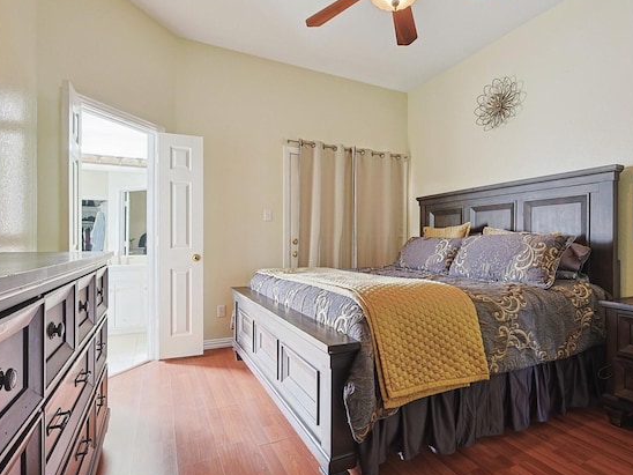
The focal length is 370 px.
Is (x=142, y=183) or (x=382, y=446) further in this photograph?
(x=142, y=183)

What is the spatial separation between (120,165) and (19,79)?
8.78 ft

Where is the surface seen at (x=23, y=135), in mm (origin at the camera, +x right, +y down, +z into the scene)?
(-1551, -540, 2018)

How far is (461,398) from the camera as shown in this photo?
1.77 meters

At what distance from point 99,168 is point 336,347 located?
14.8 ft

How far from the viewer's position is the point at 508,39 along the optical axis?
314cm

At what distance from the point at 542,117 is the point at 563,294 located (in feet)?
5.11

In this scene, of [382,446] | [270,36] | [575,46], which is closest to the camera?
[382,446]

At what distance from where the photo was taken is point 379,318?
5.20ft

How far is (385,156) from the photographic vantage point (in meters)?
4.18

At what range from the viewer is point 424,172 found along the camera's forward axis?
416 cm

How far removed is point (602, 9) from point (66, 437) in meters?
3.74

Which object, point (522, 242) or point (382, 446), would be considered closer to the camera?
point (382, 446)

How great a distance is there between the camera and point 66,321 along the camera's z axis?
1.02 meters

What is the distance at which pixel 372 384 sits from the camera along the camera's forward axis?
1.49 meters

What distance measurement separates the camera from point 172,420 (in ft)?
7.09

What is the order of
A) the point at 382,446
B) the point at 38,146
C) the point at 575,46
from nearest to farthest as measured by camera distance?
1. the point at 382,446
2. the point at 38,146
3. the point at 575,46

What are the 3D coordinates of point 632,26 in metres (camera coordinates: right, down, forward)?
(2.08, -1.39, 2.31)

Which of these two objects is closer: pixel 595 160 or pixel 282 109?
pixel 595 160

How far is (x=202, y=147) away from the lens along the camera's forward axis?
3357 mm

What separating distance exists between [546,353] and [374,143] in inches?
116

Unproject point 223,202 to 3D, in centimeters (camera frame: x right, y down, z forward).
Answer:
(-89, -33, 355)

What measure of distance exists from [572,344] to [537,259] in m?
0.53
